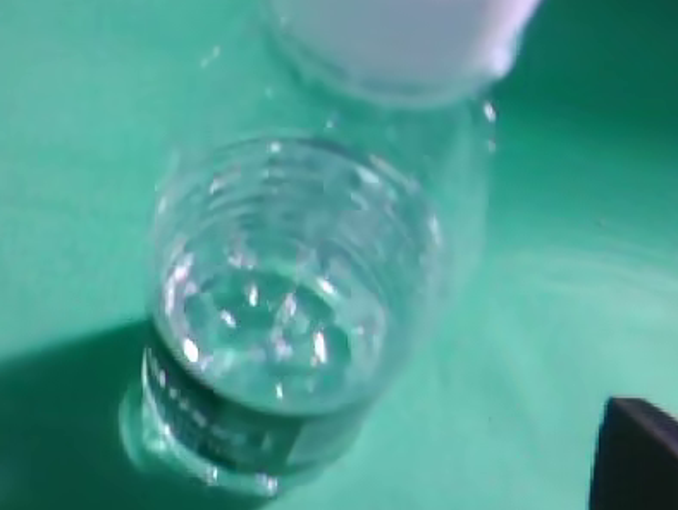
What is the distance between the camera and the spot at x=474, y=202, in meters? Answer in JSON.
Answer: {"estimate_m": 0.297}
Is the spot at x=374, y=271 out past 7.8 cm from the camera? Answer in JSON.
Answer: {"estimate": true}
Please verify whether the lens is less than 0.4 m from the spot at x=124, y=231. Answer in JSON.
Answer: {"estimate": true}
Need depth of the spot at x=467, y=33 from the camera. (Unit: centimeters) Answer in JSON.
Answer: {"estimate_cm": 8.9}
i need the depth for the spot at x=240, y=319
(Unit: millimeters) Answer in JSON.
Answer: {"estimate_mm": 151}
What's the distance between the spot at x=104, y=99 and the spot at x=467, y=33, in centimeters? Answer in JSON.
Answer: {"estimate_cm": 22.5}
